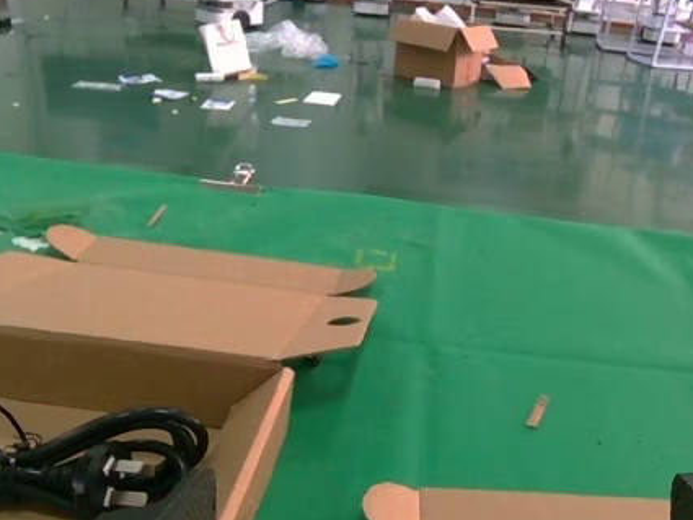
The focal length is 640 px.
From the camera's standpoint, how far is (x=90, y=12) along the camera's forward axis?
5203 millimetres

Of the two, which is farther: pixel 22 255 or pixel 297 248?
pixel 297 248

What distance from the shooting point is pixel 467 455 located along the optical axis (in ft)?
1.331

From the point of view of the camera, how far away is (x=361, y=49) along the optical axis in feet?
15.538

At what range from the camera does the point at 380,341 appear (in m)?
0.510

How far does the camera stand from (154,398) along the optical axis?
42.1cm

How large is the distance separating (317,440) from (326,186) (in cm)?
238.6

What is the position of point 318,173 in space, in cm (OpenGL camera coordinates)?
(-12.0, 38.8, -286.8)

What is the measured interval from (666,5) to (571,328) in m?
5.276

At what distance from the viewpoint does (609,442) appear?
41.8 centimetres

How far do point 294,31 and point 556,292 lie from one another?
4.615 m

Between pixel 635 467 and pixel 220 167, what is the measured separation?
8.700ft

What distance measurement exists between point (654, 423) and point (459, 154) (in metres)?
2.823

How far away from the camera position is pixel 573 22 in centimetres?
521.2

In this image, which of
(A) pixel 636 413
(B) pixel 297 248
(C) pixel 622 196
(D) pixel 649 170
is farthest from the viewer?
(D) pixel 649 170

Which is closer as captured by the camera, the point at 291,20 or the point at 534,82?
the point at 534,82

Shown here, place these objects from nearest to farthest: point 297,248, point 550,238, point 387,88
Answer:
point 297,248 < point 550,238 < point 387,88

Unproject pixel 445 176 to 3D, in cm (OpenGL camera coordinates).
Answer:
(46.0, 38.4, -290.7)

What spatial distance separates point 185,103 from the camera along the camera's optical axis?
3560 mm

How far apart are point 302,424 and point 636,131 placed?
3.730m

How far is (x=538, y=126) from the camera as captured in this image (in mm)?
3577

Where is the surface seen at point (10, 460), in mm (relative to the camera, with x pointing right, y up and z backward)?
(-174, -104, -357)

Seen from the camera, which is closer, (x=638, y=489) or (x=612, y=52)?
(x=638, y=489)
